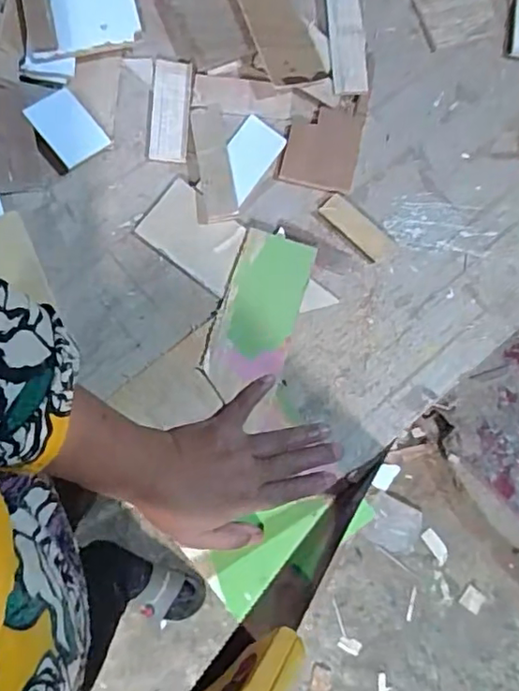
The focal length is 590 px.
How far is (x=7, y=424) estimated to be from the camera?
328mm

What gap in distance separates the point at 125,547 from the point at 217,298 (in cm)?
81.0

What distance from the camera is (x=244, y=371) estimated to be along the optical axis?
1.649 feet

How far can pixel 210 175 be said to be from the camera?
1.708 ft

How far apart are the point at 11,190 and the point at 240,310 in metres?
0.224

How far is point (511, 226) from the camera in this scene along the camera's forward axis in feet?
1.813

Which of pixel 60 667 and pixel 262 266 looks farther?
pixel 262 266

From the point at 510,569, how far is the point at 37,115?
3.742 ft

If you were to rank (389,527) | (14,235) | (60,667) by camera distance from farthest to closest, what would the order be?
1. (389,527)
2. (14,235)
3. (60,667)

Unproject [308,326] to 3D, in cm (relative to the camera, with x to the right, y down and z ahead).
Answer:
(4.1, -1.7, 51.8)

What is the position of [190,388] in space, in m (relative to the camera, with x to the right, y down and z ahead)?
(-0.060, 0.036, 0.498)

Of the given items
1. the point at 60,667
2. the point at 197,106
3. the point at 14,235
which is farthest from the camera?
the point at 197,106

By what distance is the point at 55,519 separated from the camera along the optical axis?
1.486 feet

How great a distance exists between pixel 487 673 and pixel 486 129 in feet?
3.378

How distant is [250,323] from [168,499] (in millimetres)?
164

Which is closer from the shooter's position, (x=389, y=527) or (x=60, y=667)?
(x=60, y=667)

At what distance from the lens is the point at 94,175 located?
51.9cm

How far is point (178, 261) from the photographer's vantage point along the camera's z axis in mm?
512

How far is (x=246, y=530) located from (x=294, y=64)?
0.405 meters

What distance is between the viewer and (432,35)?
22.57 inches

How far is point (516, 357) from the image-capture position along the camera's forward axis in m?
1.144

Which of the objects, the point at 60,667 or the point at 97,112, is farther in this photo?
the point at 97,112

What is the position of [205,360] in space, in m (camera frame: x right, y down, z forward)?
(-0.048, 0.013, 0.502)
